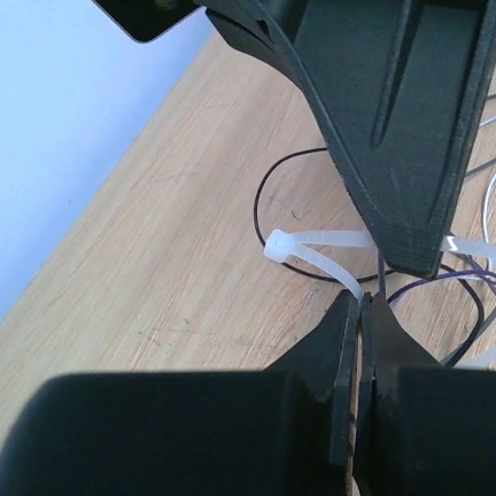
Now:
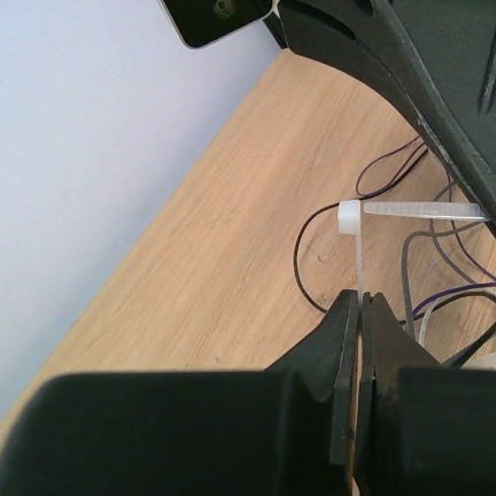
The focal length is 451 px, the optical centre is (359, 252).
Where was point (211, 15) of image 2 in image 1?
moved
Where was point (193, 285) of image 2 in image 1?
[158, 243]
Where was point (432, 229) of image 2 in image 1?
hidden
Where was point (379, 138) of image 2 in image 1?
hidden
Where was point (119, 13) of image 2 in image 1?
out of view
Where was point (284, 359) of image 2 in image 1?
on the gripper
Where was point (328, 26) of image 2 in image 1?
moved
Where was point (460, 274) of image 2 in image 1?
hidden
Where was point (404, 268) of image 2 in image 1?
hidden
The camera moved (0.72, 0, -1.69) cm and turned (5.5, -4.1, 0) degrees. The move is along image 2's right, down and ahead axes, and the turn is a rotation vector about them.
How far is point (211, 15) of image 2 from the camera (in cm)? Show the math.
Same point in image 1: it moved, so can't triangulate
Depth ≈ 17.5 cm
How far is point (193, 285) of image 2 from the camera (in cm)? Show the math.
Same point in image 1: (158, 243)
Lens distortion: small
Without the rotation = (158, 243) rotated by (-5.5, 4.1, 0) degrees = (195, 286)
Disparity in x = 195 - 193 = 2 px, too small to triangulate
Depth ≈ 45.0 cm
